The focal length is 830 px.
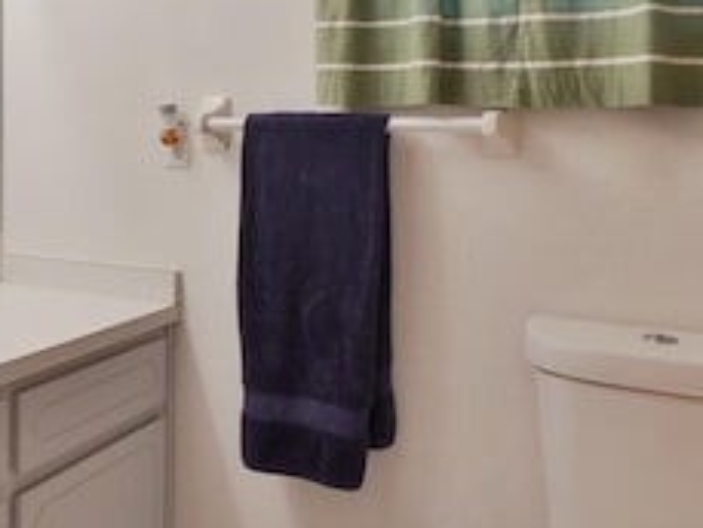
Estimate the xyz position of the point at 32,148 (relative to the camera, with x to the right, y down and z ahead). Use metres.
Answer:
(-0.84, -0.30, 2.05)

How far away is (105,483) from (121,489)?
6 cm

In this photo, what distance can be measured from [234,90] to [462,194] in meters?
0.55

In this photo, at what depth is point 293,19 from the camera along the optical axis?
1.77 m

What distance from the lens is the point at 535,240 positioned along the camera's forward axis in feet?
5.59

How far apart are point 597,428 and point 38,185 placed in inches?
54.5

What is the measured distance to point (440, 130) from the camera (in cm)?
168

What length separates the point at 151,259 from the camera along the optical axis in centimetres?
198

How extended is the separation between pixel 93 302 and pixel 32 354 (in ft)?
1.47

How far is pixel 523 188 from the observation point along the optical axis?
1696 mm

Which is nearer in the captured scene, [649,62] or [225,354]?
[649,62]

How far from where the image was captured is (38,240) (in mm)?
2075

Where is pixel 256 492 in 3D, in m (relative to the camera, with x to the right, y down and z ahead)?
(-0.24, 0.51, 2.00)

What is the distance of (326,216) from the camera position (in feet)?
5.72

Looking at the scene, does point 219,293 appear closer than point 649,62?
No

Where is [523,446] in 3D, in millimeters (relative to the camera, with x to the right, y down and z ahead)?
(307, 336, 1781)

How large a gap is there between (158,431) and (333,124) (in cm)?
83

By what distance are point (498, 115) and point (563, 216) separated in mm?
227

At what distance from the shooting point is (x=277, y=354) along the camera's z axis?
71.2 inches

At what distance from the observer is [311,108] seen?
1.78m

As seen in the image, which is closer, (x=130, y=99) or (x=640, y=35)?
(x=640, y=35)
